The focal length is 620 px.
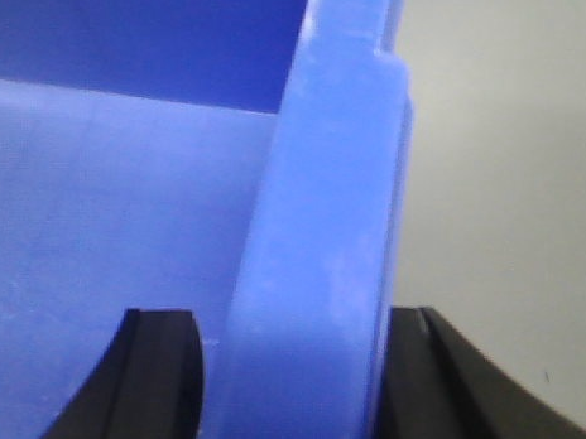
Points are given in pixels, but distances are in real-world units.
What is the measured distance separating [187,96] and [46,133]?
0.251 ft

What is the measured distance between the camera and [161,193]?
29.9 cm

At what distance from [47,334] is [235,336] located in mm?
210

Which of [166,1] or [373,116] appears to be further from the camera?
[166,1]

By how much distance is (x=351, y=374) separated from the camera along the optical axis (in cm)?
8.6

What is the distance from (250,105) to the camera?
0.31 meters

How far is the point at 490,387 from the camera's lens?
8.7cm

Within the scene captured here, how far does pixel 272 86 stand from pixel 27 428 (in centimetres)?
18.2

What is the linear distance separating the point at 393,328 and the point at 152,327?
39 millimetres

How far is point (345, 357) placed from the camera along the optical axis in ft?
0.28

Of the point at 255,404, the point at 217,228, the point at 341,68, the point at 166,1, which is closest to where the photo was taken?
the point at 255,404

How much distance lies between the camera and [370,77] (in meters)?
0.11

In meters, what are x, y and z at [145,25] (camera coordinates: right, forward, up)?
(-0.063, 0.263, 0.084)

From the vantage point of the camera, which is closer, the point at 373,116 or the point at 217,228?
the point at 373,116

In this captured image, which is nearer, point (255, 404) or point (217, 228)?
point (255, 404)

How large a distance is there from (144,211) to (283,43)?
10.2 cm

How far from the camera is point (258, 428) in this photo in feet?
0.28

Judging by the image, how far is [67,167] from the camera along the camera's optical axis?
1.008 feet

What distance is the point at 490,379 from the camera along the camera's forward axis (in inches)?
3.53

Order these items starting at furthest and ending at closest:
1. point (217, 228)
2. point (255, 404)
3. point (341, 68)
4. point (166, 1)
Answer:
point (217, 228), point (166, 1), point (341, 68), point (255, 404)

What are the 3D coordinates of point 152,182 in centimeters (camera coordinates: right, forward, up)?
(-6.9, 30.2, 1.8)

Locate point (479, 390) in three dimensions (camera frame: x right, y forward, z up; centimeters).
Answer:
(2.5, 8.6, -2.3)
